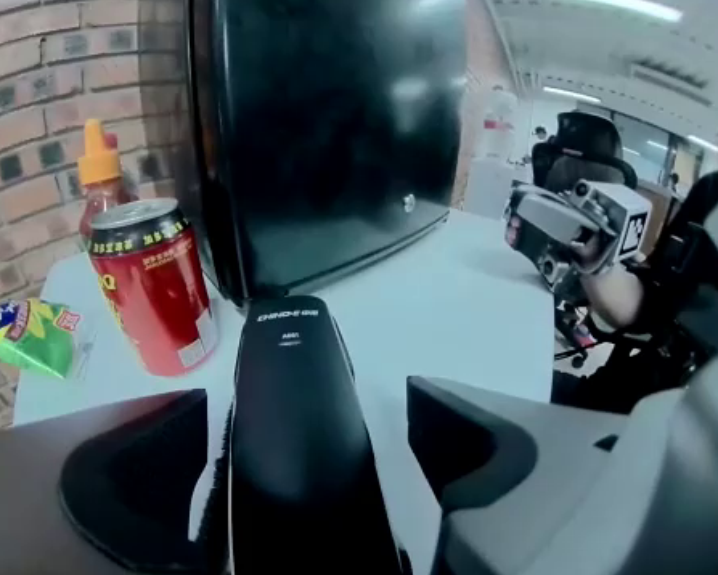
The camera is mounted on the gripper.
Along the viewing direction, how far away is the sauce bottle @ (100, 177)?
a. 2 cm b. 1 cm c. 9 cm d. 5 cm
c

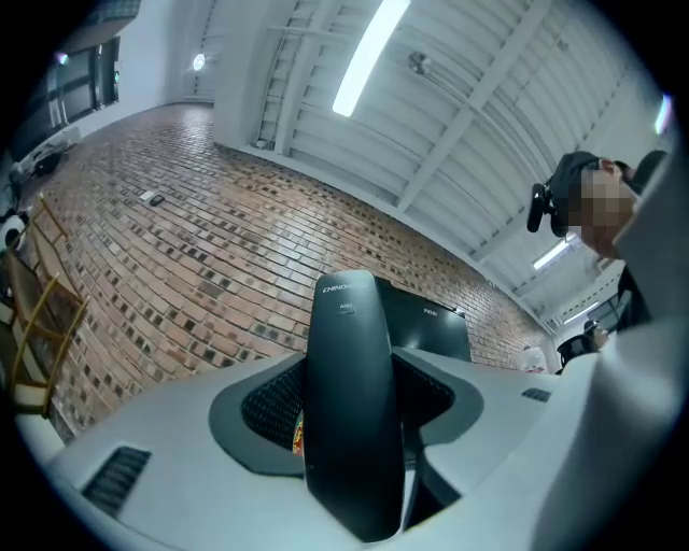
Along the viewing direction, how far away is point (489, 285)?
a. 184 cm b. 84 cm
a

